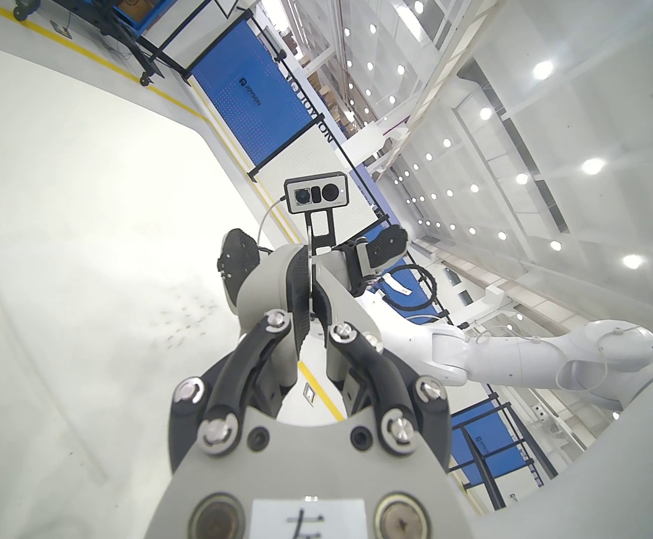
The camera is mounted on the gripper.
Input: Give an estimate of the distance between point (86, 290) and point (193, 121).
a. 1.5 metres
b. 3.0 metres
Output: b
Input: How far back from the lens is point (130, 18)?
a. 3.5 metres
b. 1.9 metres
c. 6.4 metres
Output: b
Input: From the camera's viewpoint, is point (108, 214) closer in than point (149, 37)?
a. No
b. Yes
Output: b
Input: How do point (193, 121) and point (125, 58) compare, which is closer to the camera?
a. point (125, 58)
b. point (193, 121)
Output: a
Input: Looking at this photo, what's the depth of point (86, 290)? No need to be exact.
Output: 0.2 metres.
